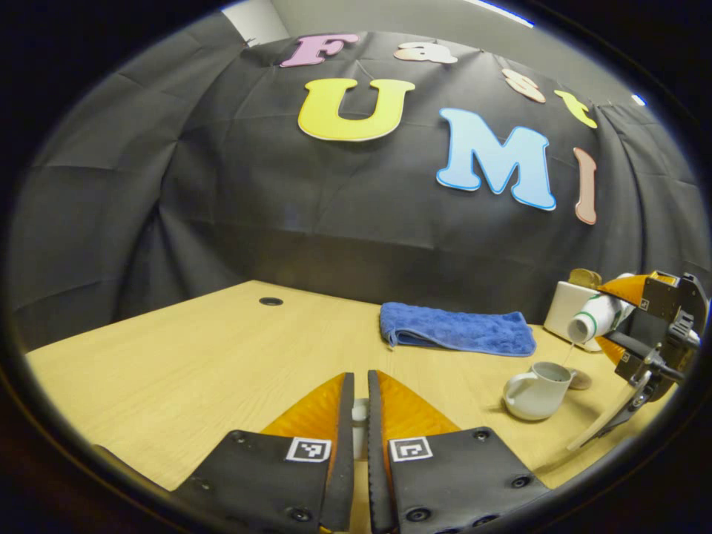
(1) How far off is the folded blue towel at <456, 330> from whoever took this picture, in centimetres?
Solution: Maybe 40.3cm.
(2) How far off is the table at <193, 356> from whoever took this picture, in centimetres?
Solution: Maybe 22.3cm.
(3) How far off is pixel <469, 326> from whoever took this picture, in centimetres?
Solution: Maybe 41.9cm.
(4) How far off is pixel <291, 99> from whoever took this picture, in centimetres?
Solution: Maybe 50.3cm.
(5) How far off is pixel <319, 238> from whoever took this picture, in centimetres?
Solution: Maybe 57.8cm.
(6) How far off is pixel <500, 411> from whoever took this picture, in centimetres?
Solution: Maybe 18.7cm.
